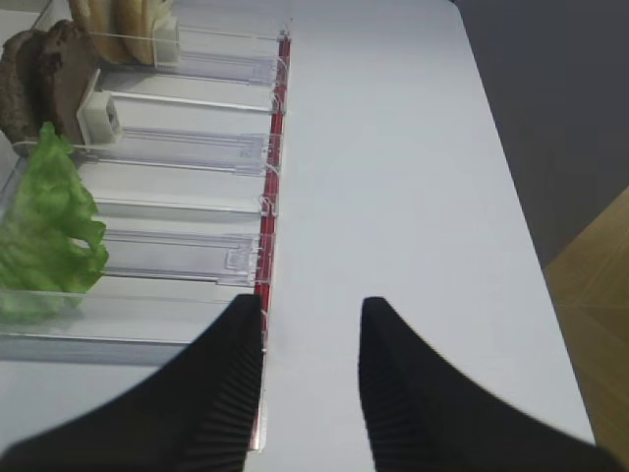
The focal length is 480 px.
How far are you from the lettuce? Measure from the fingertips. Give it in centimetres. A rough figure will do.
22 centimeters
